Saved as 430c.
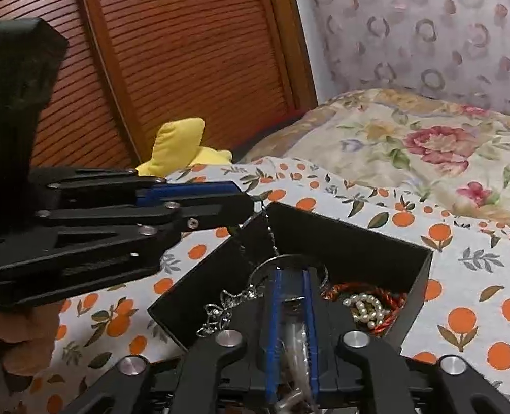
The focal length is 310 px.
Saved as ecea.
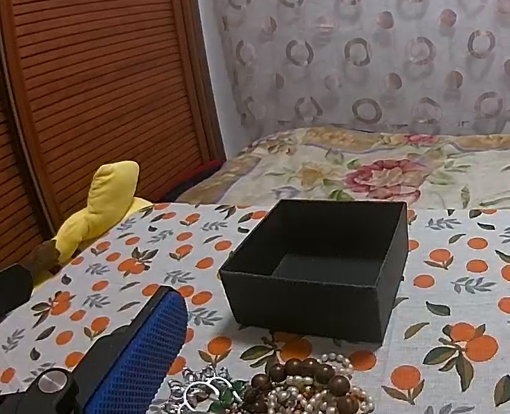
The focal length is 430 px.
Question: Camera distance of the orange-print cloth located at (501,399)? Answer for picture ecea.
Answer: 8.8 in

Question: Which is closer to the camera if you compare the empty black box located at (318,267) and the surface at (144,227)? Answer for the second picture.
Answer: The empty black box located at (318,267)

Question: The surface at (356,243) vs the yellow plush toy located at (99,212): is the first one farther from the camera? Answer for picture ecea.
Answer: Nope

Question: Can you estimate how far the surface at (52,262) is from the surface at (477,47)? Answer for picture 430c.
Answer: 80.0 in

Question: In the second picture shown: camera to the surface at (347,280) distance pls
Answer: 15.1 in

